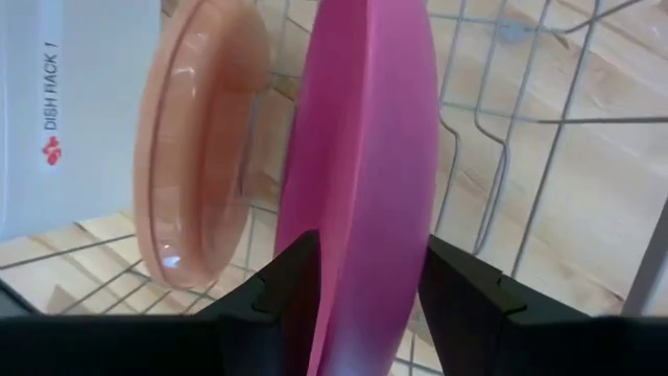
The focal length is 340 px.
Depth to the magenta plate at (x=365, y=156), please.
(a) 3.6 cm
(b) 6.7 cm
b

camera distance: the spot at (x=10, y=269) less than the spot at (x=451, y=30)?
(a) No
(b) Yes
a

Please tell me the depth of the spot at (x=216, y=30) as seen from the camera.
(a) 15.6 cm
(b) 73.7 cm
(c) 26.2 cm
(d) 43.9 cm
a

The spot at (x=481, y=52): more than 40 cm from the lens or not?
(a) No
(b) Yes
a

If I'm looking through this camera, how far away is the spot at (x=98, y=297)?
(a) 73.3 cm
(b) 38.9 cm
b

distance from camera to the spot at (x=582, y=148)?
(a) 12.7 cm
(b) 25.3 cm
b

